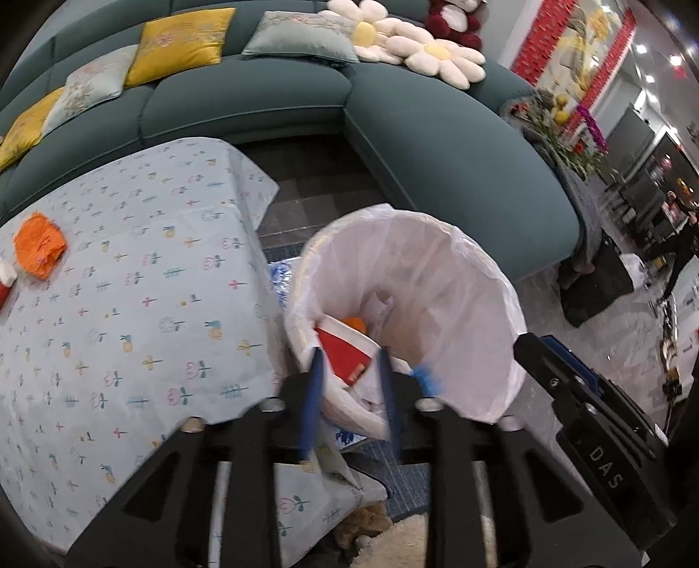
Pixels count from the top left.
the surface at (166, 478) distance to camera: 0.045 metres
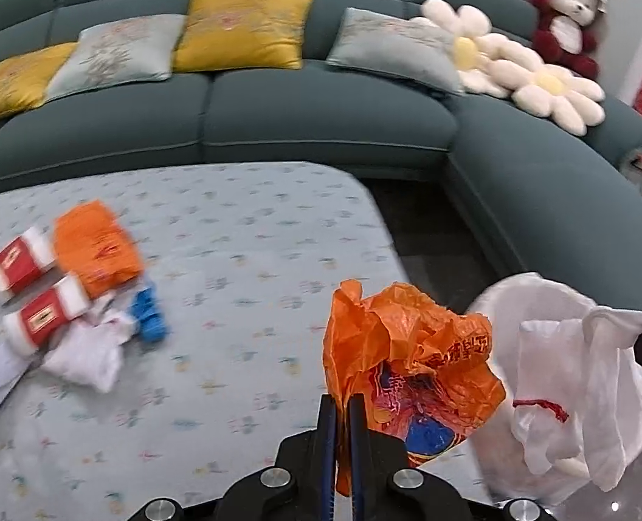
the surface at (195, 128) distance to camera: 0.867 metres
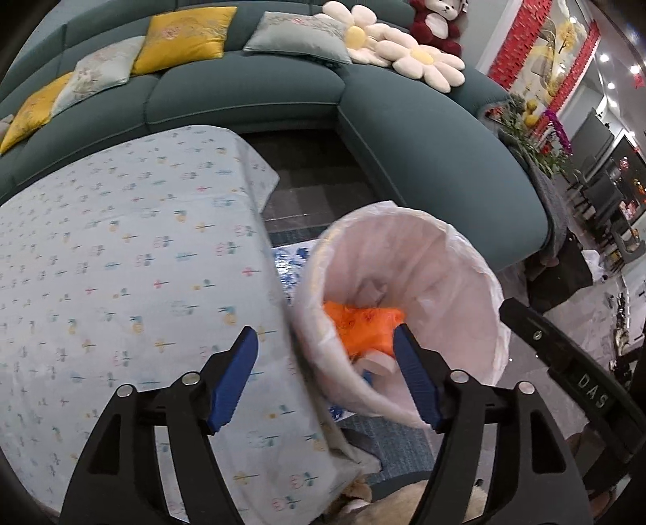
the surface at (491, 118) distance to camera: 1.345 metres
